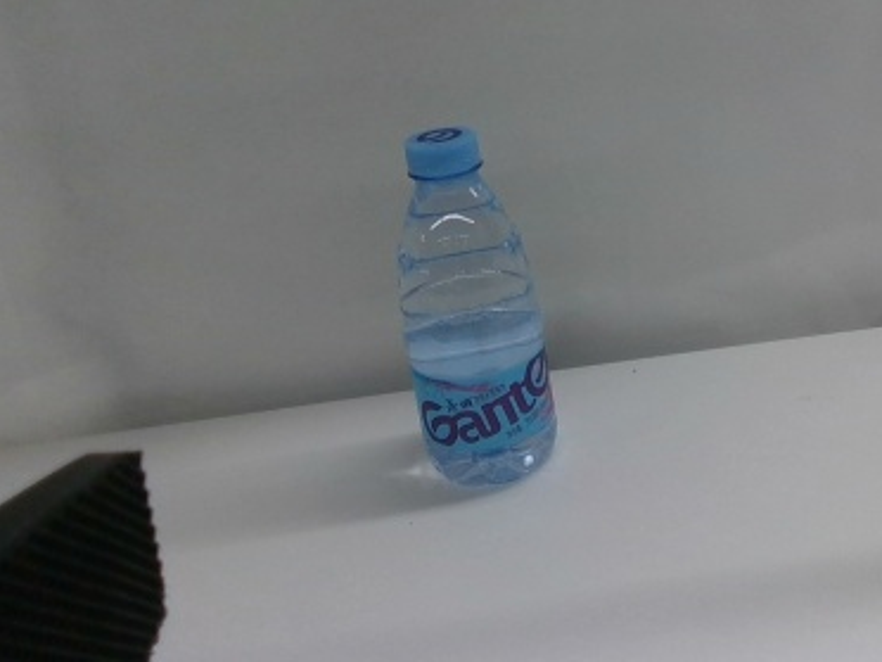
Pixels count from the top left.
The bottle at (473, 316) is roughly 2.4 in across.
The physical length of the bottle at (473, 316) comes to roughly 6.6 in.
